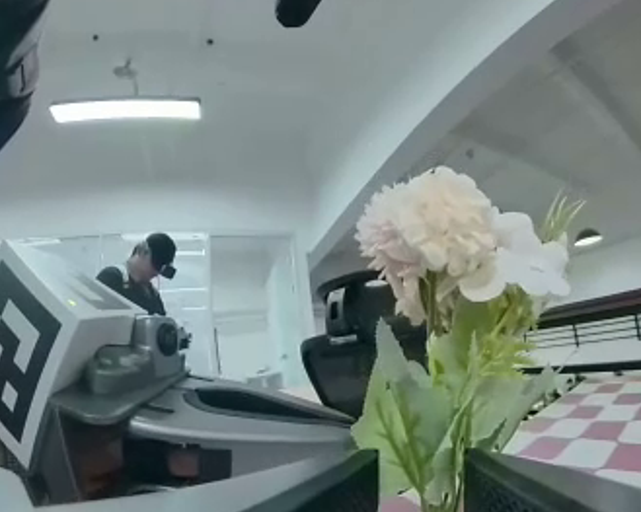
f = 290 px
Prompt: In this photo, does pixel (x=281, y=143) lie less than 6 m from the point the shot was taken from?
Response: Yes

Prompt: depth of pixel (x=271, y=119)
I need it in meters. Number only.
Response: 3.43

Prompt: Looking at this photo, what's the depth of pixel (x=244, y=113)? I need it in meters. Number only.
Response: 3.33

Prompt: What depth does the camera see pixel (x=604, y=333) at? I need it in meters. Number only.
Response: 3.93

